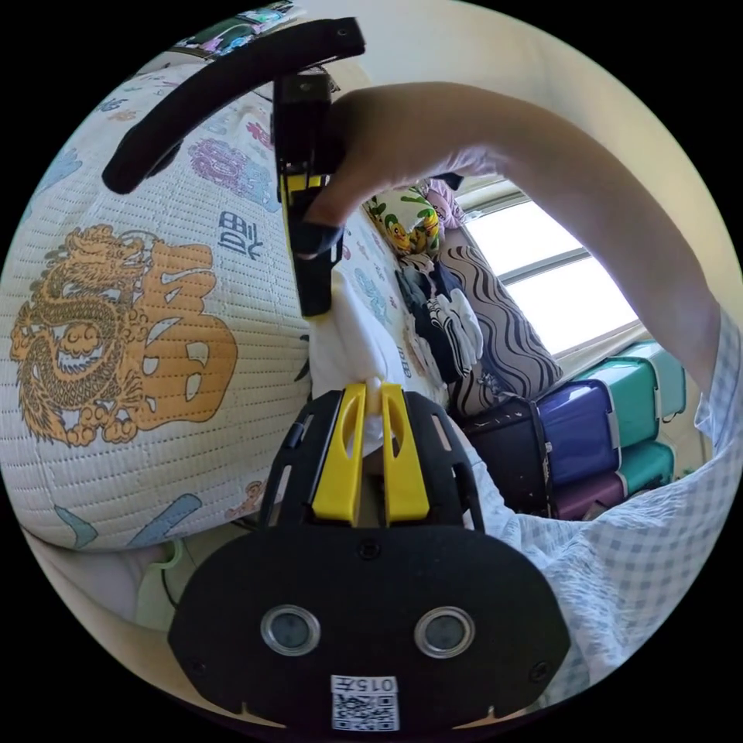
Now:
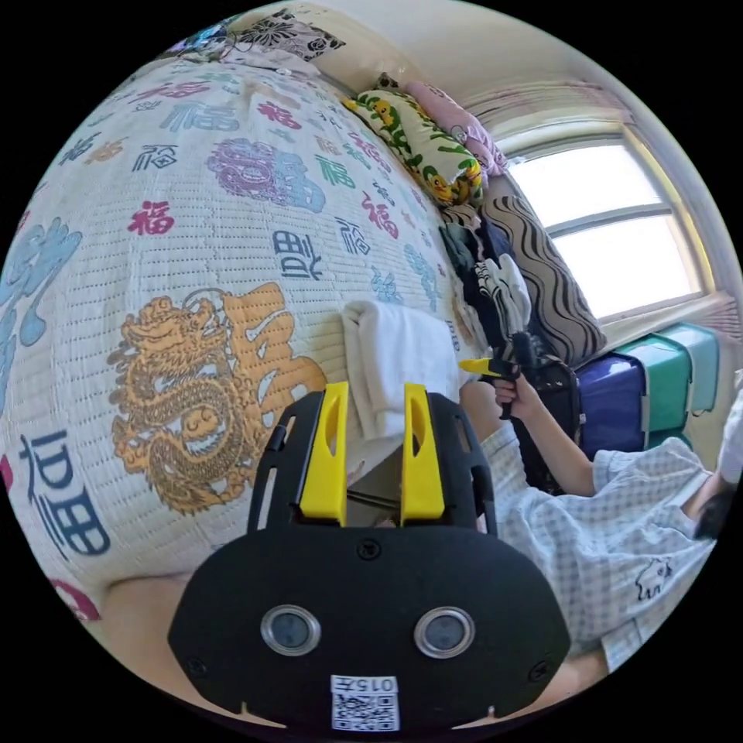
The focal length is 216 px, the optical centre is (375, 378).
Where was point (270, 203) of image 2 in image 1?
[228, 191]
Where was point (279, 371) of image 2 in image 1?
[181, 321]
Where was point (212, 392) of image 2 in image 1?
[105, 315]
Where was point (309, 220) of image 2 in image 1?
[260, 214]
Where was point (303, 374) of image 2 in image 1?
[208, 334]
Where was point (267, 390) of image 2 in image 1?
[160, 334]
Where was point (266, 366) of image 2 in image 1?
[169, 311]
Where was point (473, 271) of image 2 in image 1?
[425, 306]
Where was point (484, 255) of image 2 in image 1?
[437, 293]
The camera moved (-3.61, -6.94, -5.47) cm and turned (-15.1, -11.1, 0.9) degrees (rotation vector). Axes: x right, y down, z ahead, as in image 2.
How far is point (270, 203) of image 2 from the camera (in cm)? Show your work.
In image 1: (228, 191)
Lens distortion: too large to triangulate
Depth by eye ≈ 20.0 cm
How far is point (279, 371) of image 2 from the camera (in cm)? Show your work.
In image 1: (181, 321)
Lens distortion: too large to triangulate
Depth by eye ≈ 18.7 cm
